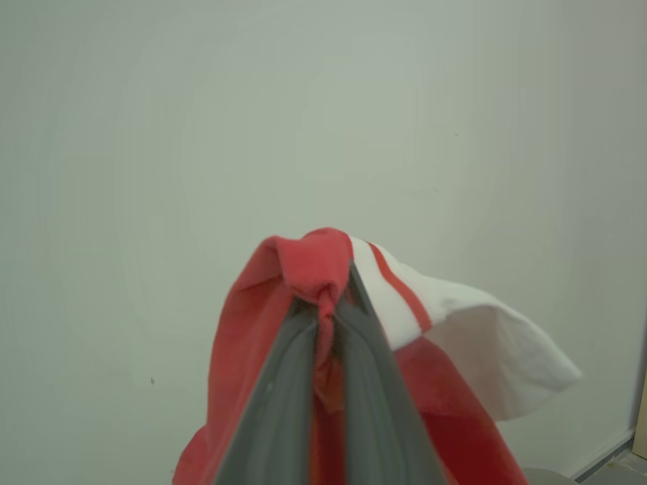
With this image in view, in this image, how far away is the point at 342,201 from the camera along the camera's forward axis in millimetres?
459

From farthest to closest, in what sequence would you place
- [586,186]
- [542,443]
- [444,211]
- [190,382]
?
[542,443]
[586,186]
[444,211]
[190,382]

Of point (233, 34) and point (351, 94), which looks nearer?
point (233, 34)

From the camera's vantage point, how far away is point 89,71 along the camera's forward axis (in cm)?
33.3

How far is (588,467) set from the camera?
2.869 ft

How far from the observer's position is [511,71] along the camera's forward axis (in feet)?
1.850

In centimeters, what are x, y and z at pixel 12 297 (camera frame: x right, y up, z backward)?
(-33.8, -5.9, -33.3)

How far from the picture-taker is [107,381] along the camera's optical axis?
0.378 metres

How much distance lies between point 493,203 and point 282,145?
39.2cm

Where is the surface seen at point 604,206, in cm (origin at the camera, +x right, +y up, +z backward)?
(64.3, 8.3, -71.7)

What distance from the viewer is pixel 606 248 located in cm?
74.1

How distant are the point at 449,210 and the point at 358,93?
0.779 feet

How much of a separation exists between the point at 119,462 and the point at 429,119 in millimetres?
642

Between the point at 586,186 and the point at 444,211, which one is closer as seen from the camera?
the point at 444,211

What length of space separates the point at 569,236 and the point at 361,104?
554mm

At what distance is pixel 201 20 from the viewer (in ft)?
1.211

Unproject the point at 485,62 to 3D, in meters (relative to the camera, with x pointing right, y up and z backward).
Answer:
(0.270, 0.301, -0.538)

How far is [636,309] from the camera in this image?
2.730ft

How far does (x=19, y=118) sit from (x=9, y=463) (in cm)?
38.0

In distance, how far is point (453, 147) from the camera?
527 millimetres

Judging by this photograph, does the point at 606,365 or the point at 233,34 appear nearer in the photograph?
the point at 233,34

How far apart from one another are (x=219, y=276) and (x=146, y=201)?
12.3 centimetres

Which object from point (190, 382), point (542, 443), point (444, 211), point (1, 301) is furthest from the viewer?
point (542, 443)
